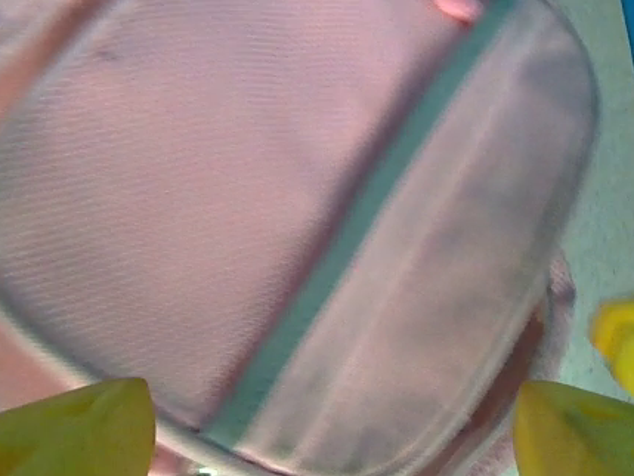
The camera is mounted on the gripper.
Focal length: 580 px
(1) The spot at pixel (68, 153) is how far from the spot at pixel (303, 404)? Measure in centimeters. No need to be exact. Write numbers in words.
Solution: Nine centimetres
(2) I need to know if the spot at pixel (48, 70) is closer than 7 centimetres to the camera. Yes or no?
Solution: No
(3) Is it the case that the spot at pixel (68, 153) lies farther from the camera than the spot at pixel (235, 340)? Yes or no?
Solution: No
